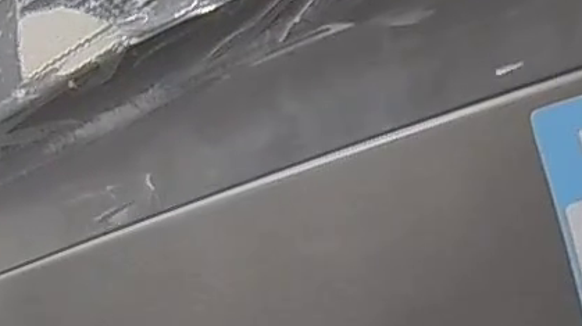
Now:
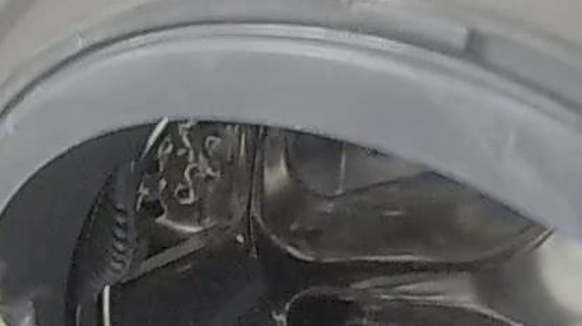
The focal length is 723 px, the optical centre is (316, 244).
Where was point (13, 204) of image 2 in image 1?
out of view
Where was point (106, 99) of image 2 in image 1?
out of view
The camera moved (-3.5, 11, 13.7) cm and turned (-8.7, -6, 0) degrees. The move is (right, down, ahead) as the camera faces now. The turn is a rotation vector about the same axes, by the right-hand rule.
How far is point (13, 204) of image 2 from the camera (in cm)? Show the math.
Same point in image 1: out of view, so can't triangulate
Depth ≈ 18.0 cm
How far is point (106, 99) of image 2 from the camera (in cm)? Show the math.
Same point in image 1: out of view, so can't triangulate
Depth ≈ 14.1 cm
